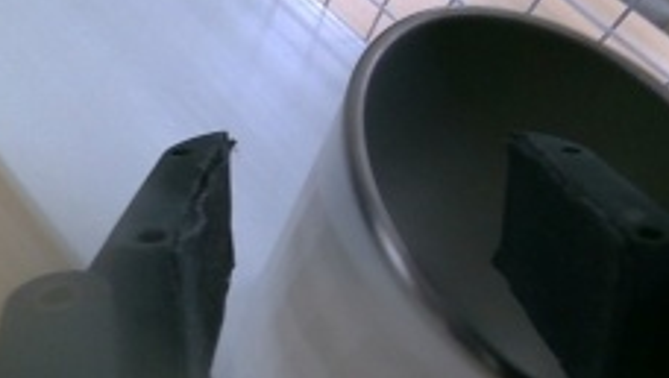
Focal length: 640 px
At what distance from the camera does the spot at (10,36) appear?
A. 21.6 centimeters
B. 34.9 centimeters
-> A
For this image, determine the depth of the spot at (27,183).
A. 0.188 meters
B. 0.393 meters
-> A
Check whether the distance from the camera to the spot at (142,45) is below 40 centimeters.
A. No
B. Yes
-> B
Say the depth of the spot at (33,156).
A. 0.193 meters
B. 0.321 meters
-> A
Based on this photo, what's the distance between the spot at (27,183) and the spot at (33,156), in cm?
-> 1.0 centimeters
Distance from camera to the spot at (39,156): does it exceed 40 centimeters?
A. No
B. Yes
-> A
